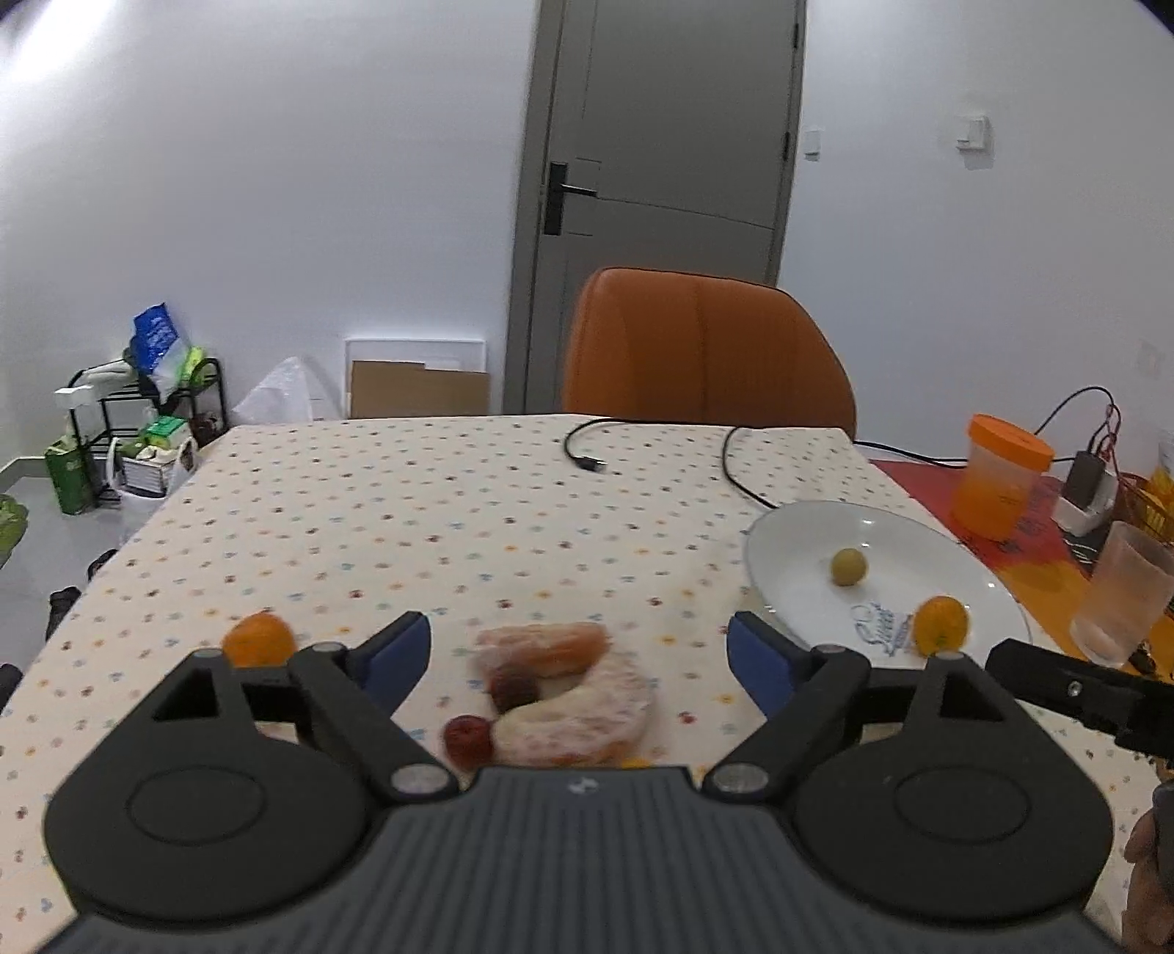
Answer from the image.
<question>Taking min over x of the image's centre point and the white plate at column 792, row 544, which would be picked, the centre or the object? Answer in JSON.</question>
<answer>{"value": "the centre"}</answer>
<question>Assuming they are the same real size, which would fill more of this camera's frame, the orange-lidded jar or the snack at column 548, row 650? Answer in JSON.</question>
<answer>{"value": "the snack"}</answer>
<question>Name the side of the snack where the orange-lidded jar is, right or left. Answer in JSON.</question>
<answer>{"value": "right"}</answer>
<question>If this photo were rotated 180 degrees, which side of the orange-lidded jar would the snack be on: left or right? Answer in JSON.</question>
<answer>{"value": "right"}</answer>
